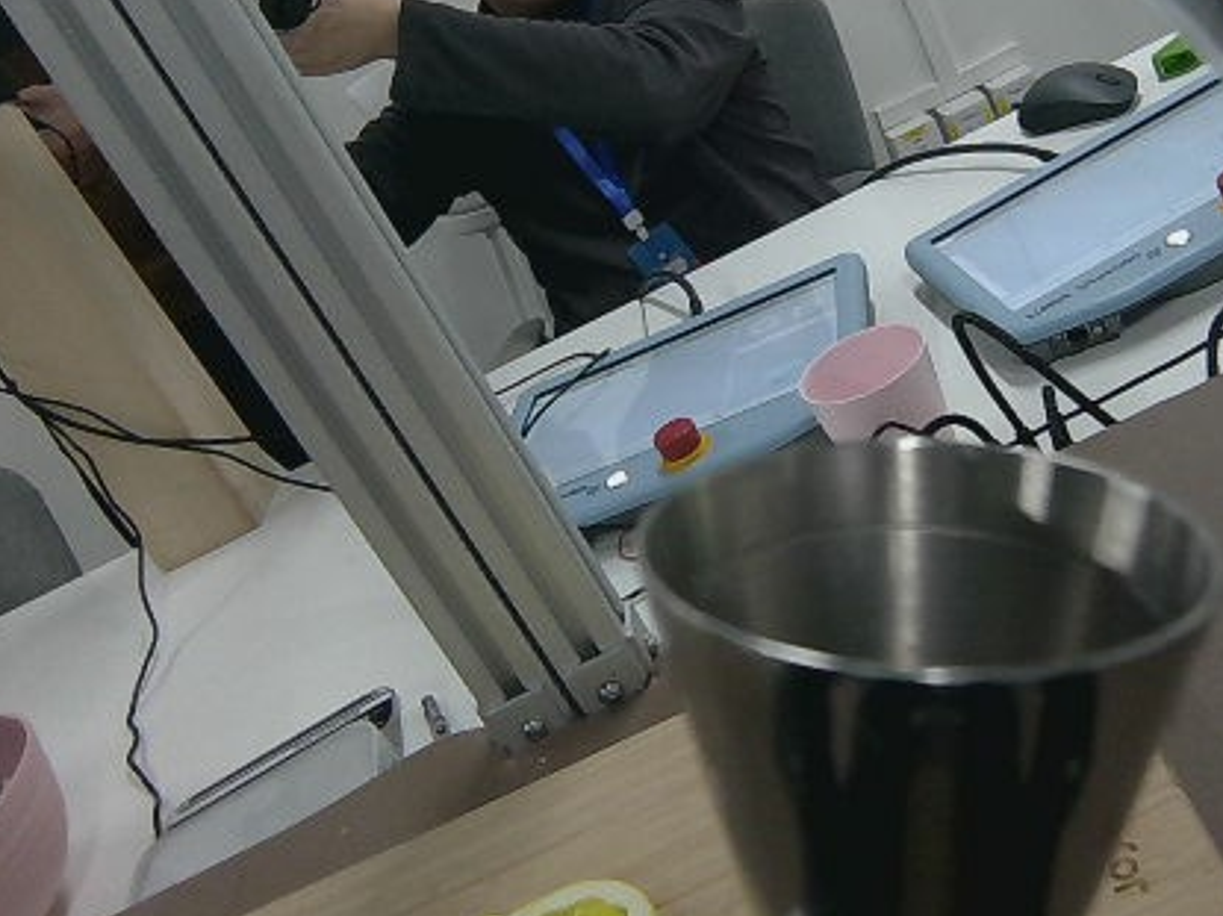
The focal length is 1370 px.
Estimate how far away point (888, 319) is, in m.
0.970
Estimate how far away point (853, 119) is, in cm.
162.1
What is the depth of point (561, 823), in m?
0.470
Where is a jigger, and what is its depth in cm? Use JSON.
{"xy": [929, 640], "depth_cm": 17.9}
